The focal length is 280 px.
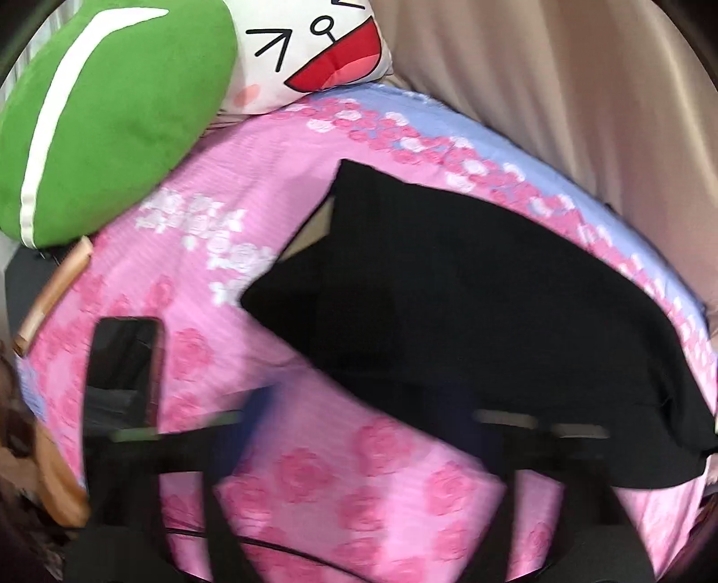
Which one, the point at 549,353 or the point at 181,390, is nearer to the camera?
the point at 181,390

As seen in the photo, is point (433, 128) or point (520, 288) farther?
point (433, 128)

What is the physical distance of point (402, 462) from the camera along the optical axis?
0.489 feet

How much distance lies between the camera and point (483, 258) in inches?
8.82

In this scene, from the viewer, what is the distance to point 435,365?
0.173 meters

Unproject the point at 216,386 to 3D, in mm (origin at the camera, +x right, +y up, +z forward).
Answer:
(-92, -62, 155)

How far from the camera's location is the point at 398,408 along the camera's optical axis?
16.3 cm

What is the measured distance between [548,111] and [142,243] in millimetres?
558

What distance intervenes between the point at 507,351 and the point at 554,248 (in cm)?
14.6

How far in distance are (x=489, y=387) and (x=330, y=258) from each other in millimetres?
147

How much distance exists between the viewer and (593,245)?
0.973ft

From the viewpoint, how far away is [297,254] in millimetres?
197

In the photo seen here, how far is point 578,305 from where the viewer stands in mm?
217

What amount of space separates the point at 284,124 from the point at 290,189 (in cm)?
14.8

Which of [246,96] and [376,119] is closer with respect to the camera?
[246,96]

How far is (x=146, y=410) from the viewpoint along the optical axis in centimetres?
13.0

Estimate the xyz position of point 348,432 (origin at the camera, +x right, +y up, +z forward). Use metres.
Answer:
(-0.005, -0.087, 0.155)

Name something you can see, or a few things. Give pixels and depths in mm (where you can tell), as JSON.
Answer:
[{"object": "black pants", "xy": [449, 292], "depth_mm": 202}, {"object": "pink rose bedsheet", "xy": [314, 493], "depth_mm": 132}, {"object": "dark phone", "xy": [124, 359], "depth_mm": 140}, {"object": "green cushion", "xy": [112, 112]}, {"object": "white cartoon-face pillow", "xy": [314, 50]}]
